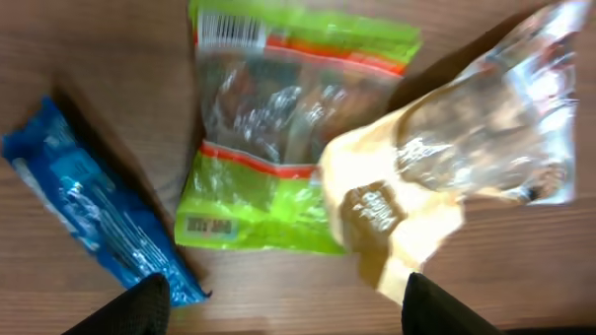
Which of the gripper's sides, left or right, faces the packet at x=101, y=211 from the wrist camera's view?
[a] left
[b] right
a
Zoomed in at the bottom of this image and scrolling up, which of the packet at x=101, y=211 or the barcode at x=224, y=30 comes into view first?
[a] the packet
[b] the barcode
a
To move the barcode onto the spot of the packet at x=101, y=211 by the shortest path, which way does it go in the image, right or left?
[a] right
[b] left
b
